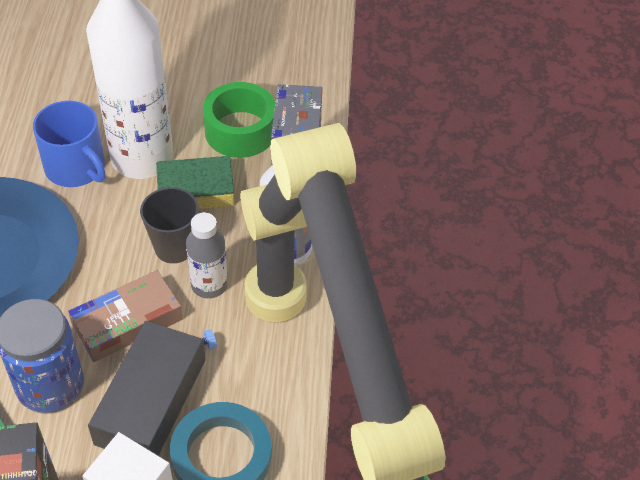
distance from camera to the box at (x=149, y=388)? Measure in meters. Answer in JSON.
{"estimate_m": 1.24}

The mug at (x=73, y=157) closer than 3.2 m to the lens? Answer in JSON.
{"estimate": true}

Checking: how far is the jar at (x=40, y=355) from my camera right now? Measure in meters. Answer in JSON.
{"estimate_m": 1.18}

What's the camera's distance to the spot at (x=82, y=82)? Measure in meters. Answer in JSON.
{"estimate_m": 1.61}

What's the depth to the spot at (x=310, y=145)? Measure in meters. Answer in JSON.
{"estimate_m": 0.99}

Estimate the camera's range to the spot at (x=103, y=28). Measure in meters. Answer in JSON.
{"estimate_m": 1.31}

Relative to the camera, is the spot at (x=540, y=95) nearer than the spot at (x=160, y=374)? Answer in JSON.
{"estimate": false}

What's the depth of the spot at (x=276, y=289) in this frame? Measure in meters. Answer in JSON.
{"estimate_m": 1.33}

